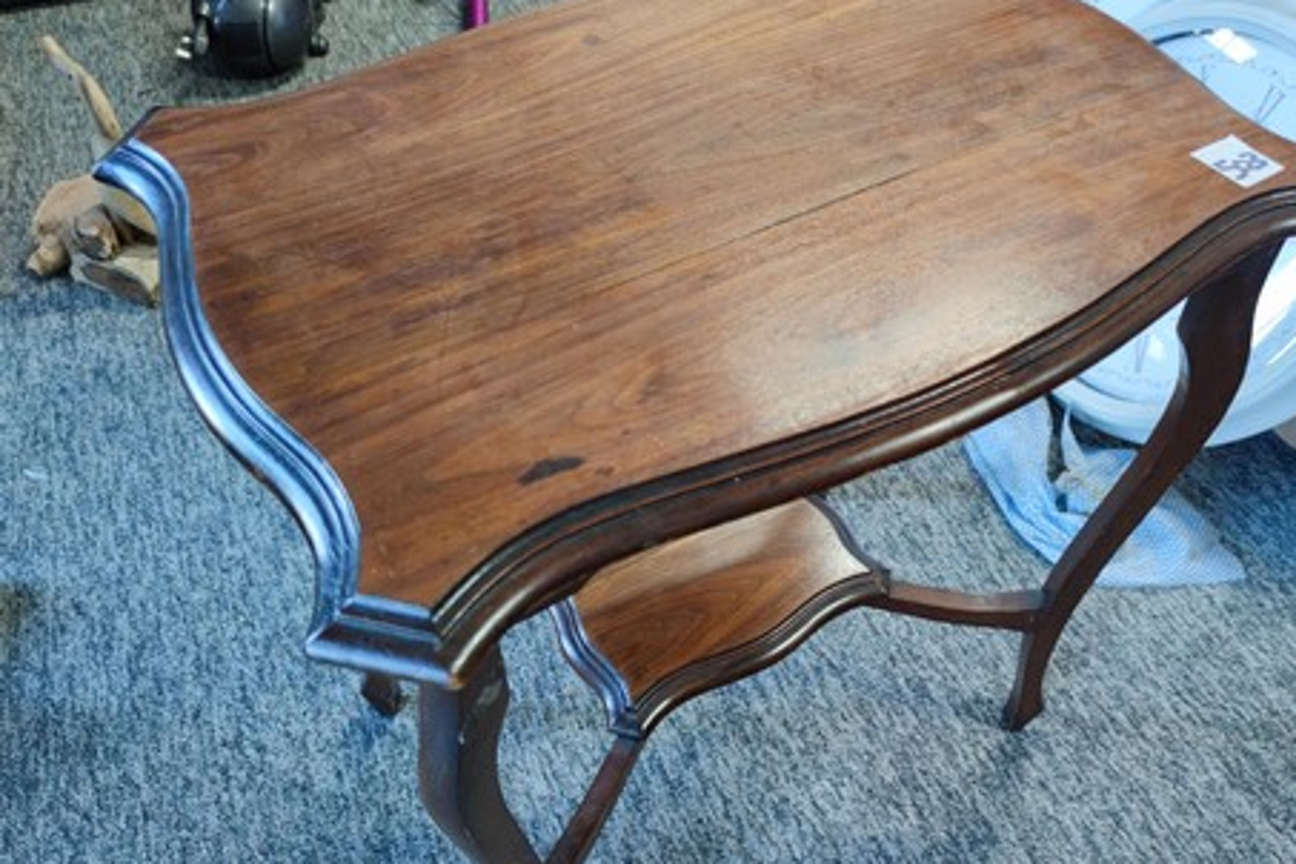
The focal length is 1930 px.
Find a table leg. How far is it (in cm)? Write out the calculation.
Position in the image: (1154, 462)
Edges: (1005, 719), (1274, 250)
Span in the image = sqrt((1274 - 1005)^2 + (719 - 250)^2) = 541 px
Actual span ≈ 34.3 cm
Distance from the camera = focal length * actual span / span in the image = 1930 * 34.3 / 541 = 122.4 cm
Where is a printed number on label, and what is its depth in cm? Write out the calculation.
Position in the image: (1237, 161)
Edges: (1197, 150), (1280, 170)
Span in the image = sqrt((1280 - 1197)^2 + (170 - 150)^2) = 85 px
Actual span ≈ 4.9 cm
Distance from the camera = focal length * actual span / span in the image = 1930 * 4.9 / 85 = 111.3 cm
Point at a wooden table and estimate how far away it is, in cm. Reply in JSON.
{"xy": [693, 316], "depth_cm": 101.1}
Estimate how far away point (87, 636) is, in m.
1.45
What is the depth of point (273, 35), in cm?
195.0
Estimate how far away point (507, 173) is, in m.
1.08
